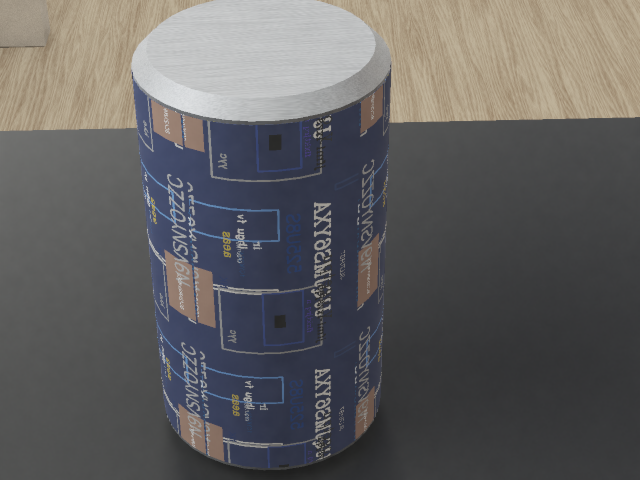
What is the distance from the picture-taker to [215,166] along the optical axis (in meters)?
0.31

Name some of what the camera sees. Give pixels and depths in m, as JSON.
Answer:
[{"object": "can", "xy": [266, 224], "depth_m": 0.315}]

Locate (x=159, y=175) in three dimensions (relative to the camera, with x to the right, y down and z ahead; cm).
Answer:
(-4.0, -1.6, 32.1)

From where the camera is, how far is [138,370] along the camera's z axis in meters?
0.41

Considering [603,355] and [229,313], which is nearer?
[229,313]

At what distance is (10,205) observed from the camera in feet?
1.58

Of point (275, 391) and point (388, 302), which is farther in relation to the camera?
point (388, 302)

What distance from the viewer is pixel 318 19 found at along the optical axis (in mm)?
334

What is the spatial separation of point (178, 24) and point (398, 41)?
1.68m

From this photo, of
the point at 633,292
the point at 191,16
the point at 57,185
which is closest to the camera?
the point at 191,16

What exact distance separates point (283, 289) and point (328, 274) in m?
0.01

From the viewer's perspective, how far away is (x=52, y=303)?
1.423 ft

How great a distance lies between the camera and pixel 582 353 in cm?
41.1

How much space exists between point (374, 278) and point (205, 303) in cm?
4.7

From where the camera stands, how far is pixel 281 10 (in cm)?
33.8

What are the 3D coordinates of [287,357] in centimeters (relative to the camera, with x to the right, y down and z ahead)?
(-0.9, 3.1, 34.0)

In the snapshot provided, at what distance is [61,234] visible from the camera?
46.7cm

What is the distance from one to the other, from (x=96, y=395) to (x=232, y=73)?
0.436 ft
